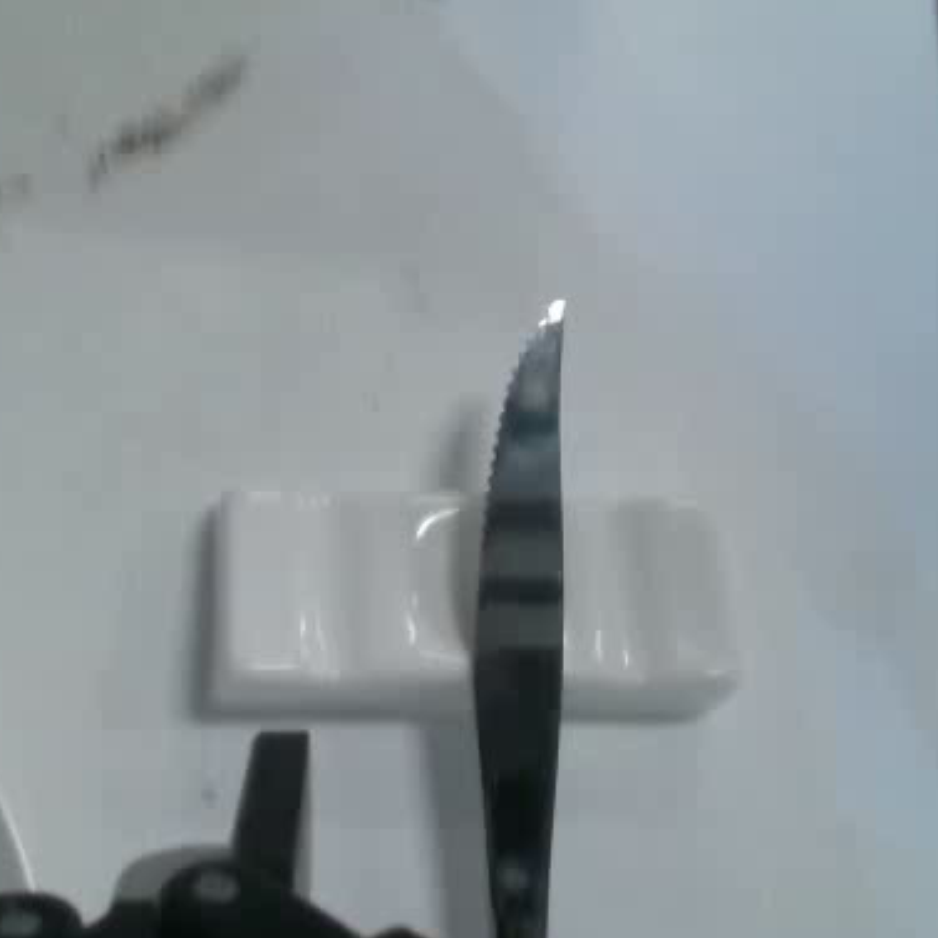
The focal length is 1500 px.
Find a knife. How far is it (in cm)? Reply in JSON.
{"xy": [517, 673], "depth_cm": 30.2}
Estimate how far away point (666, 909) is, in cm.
31.6
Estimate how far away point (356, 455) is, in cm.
33.2
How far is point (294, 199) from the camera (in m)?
0.345
